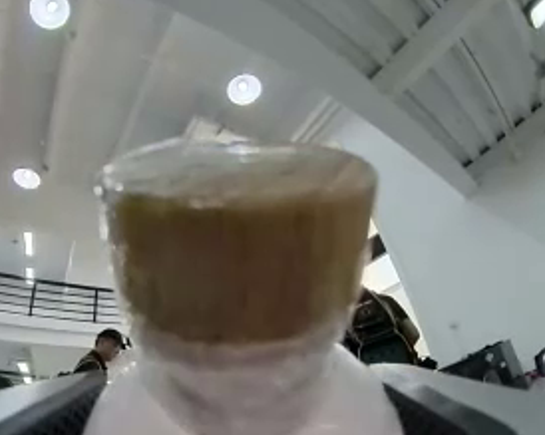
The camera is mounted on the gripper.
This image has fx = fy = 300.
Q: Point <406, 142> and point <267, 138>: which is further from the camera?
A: Point <267, 138>
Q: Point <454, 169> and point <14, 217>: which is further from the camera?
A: Point <14, 217>
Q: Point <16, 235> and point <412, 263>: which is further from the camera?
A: Point <16, 235>
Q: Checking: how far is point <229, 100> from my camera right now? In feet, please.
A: ~17.1 feet
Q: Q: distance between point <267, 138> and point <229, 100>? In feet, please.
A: ~4.0 feet
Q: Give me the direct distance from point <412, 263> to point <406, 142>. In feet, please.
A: ~6.4 feet
